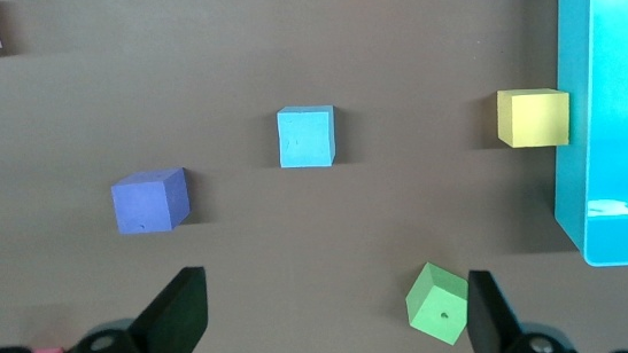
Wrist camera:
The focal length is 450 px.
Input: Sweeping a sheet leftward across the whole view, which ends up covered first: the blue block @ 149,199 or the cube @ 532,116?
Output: the cube
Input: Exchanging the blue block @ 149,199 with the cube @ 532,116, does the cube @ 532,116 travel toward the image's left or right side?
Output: left
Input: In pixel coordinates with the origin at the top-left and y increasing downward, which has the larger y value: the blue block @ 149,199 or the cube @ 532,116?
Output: the blue block
